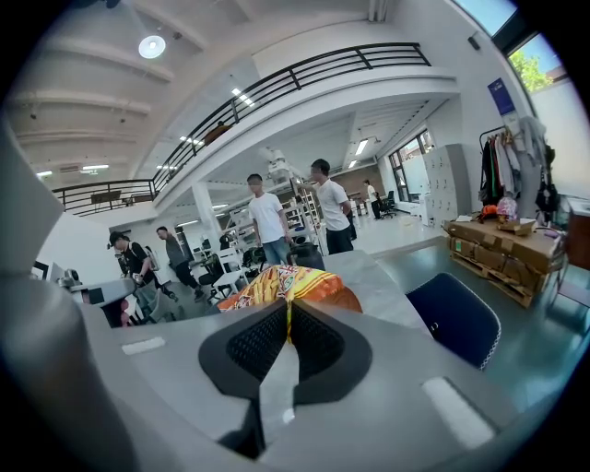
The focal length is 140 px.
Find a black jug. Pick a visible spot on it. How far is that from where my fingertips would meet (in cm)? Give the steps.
Where the fingertips would meet: at (283, 297), depth ≈ 10.7 cm
Black jug: at (306, 254), depth ≈ 66.2 cm
Ahead = object depth − fingertip depth = 66.2 − 10.7 = 55.5 cm
Right of the fingertips ≈ 7.7 cm
Down from the fingertips ≈ 5.8 cm
Straight-line distance = √(ahead² + right² + down²) = √(55.5² + 7.7² + 5.8²) = 56.3 cm
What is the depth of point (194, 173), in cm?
253.8
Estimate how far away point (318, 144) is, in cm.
320.4
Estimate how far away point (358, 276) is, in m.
0.638
